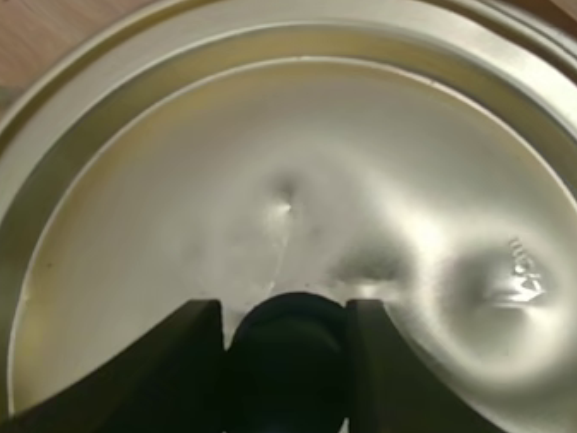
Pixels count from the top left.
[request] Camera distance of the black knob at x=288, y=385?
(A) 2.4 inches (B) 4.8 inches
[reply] B
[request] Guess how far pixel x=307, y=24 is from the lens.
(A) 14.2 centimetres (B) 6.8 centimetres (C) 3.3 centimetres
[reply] A
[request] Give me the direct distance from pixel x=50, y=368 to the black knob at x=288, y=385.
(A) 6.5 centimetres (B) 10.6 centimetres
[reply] A
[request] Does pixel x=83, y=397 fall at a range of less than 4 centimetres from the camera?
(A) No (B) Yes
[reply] A
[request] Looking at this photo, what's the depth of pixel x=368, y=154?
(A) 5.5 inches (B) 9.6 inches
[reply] A
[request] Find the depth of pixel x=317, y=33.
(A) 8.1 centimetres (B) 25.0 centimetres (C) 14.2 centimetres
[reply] C
